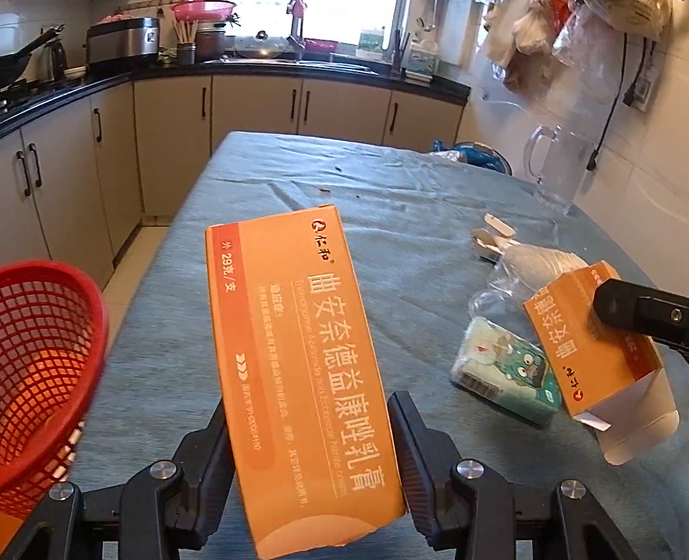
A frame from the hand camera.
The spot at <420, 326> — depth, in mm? Estimated at 249 millimeters.
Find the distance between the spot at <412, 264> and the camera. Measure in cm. That's 31.5 centimeters.
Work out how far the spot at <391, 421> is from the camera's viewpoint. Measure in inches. Somewhere near 4.0 inches.
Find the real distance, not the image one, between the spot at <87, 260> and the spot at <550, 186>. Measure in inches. Approximately 54.3 inches.
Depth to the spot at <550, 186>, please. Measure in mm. 577 millimeters.
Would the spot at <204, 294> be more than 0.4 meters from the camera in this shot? No
